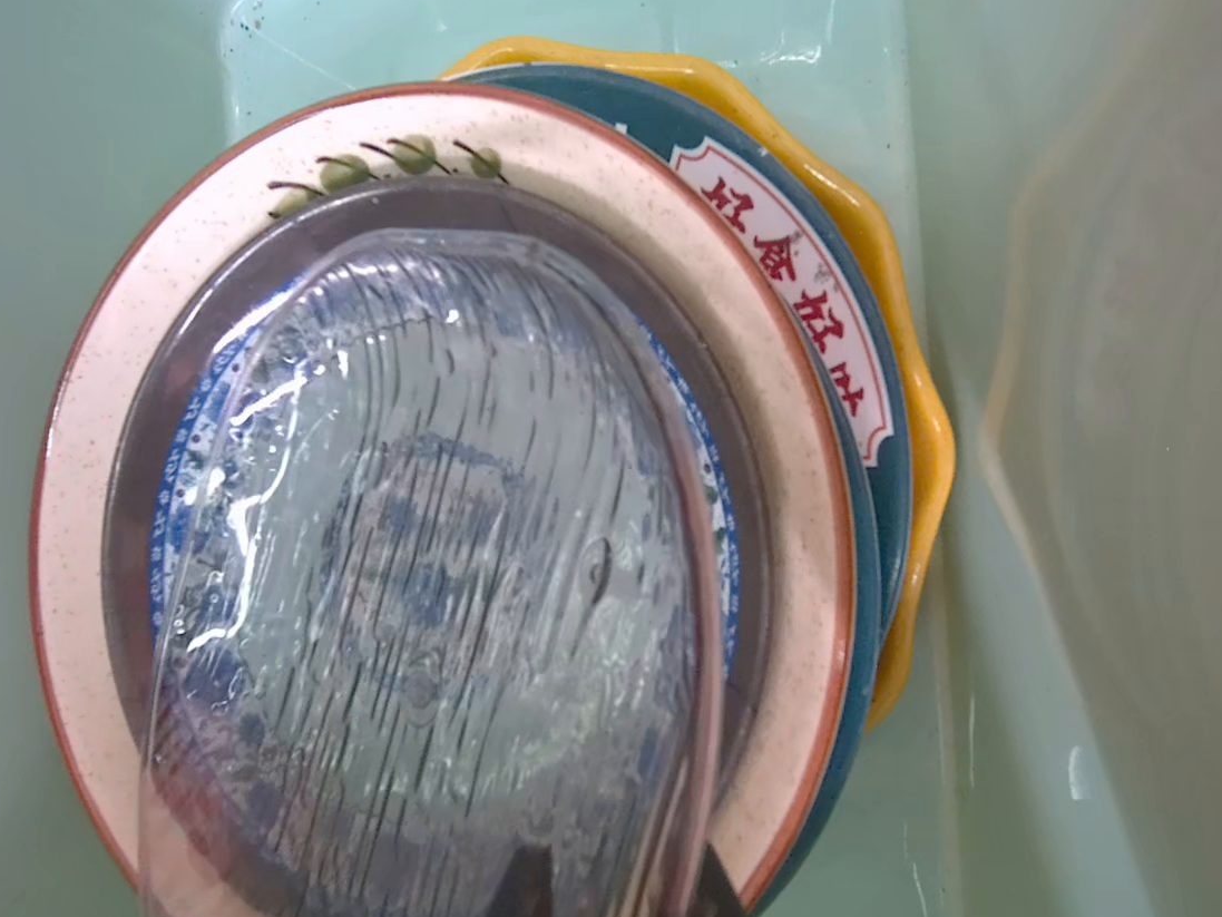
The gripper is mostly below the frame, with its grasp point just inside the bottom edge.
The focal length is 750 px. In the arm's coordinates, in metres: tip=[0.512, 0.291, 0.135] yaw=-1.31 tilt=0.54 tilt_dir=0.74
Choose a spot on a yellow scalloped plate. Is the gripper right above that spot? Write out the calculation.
Yellow scalloped plate: at (688, 76)
Going straight down, the gripper lands at: (709, 658)
Gap right in the picture ~ -0.002 m
Gap up in the picture ~ 0.134 m
Picture right, in the arm's axes = (cos(yaw), sin(yaw)) = (cos(-1.31), sin(-1.31)) = (0.258, -0.966)
Picture up, in the arm's axes = (-sin(yaw), cos(yaw)) = (0.966, 0.258)
Move = gap right * picture right + gap up * picture up = -0.002 * (0.258, -0.966) + 0.134 * (0.966, 0.258) = (0.129, 0.037) m
New position = tip + move = (0.512, 0.291) + (0.129, 0.037) = (0.641, 0.328) m
Distance to move = sqrt(0.129**2 + 0.037**2) = 0.134 m
Lined up (within 0.02 m)? 0.134 >= 0.02, so no
